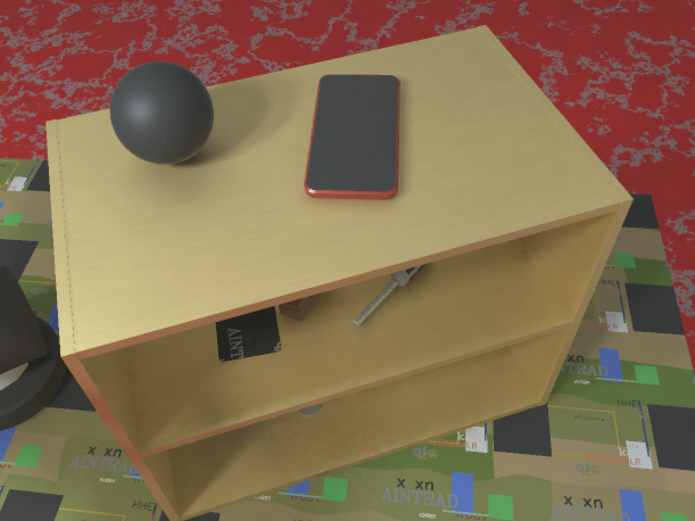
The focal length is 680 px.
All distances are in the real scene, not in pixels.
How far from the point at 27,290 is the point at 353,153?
0.526 m

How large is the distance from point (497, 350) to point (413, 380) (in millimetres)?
101

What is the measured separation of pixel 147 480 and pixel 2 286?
0.250 m

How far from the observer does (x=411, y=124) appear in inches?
21.24

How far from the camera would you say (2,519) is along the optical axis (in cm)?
65.5

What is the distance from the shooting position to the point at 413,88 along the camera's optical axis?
22.40 inches

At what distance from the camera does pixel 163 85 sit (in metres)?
0.464

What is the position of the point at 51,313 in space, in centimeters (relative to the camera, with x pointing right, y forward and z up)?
(-35.5, 80.8, -6.3)

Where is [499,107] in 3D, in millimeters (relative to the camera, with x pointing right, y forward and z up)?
(123, 550, 123)

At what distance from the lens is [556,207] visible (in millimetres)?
479

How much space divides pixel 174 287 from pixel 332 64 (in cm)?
26.2

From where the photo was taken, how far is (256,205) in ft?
1.600

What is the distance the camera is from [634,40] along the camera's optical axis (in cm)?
253.3

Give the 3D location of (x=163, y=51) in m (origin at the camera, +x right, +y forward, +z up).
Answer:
(-0.704, 2.572, 0.797)

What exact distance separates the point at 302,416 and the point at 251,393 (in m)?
0.160

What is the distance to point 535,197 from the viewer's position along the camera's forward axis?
486mm

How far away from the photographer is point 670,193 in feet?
6.673
